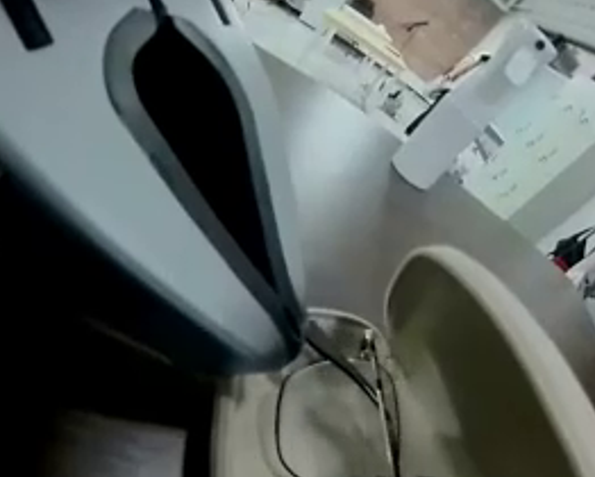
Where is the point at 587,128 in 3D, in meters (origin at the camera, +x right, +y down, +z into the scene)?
(2.023, -0.945, 1.959)

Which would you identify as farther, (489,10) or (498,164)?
(489,10)

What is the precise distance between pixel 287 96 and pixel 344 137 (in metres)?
0.076

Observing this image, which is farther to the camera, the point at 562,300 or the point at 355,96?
the point at 355,96

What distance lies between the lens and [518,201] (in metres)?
2.336

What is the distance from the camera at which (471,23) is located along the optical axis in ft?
18.143

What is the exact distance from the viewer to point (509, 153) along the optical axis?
2711 mm

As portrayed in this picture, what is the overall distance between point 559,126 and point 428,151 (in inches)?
110.77

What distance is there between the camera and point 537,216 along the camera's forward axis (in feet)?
7.534

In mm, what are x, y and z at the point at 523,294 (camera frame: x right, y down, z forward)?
(263, 57, 341)

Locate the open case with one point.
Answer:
[518,396]

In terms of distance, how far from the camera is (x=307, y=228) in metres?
0.239

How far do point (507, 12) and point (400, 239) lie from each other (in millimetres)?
7405

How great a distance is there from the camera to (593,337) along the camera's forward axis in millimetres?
380

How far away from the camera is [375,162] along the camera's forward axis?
0.370m

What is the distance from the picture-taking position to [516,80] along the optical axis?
266mm

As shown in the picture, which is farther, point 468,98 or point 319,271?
point 468,98

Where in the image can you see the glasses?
(350, 350)

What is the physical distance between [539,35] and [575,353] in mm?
362
